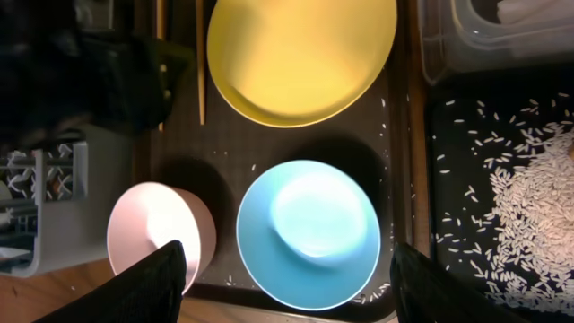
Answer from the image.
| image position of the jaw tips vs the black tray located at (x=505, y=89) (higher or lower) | Lower. |
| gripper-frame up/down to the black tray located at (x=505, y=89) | Up: 2.7 cm. |
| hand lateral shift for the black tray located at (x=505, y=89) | Right: 17.5 cm. |
